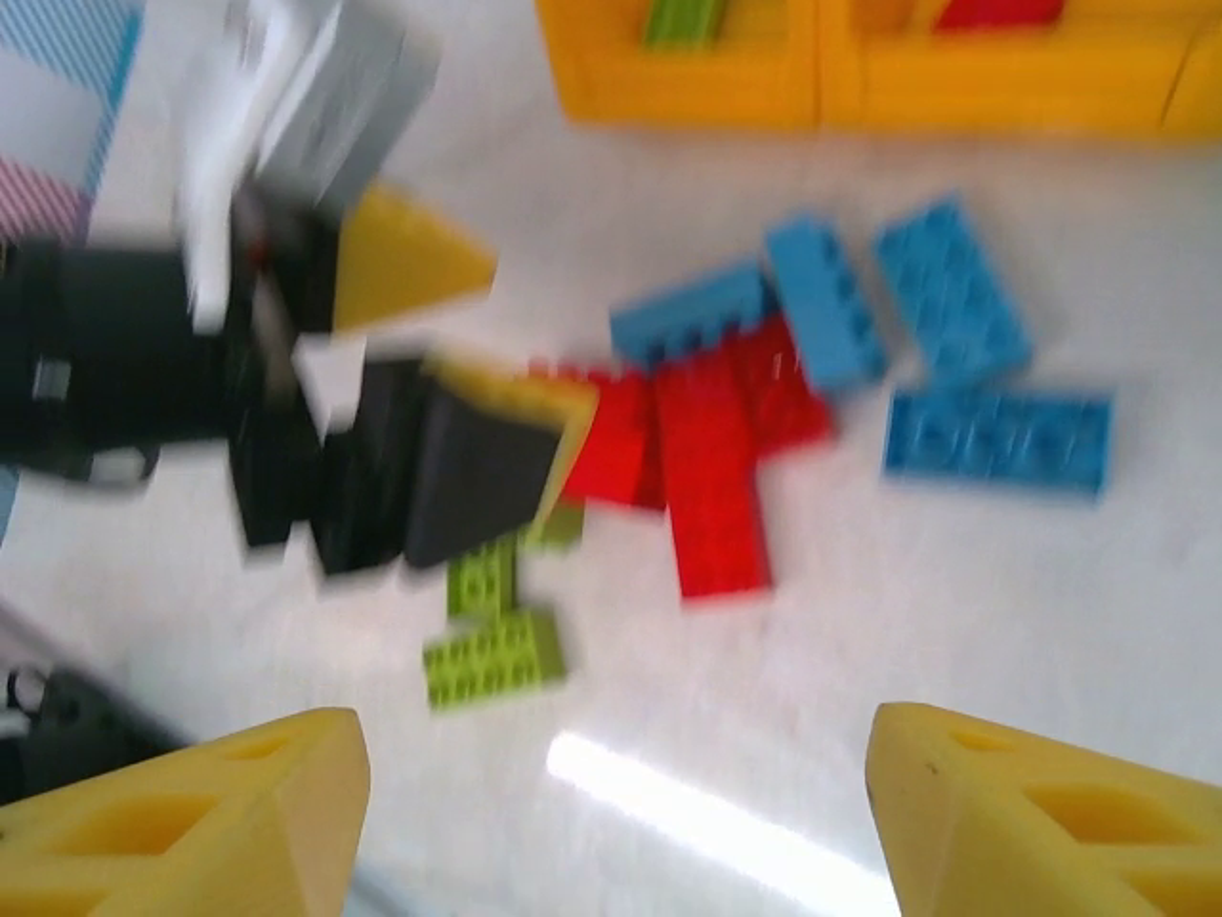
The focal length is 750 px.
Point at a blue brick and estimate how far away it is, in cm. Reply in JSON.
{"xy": [1033, 440], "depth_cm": 23.2}
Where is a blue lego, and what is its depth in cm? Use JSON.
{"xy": [957, 306], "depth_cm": 25.1}
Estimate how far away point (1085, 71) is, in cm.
22.1
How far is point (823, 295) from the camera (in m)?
0.262
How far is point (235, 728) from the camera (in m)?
0.435
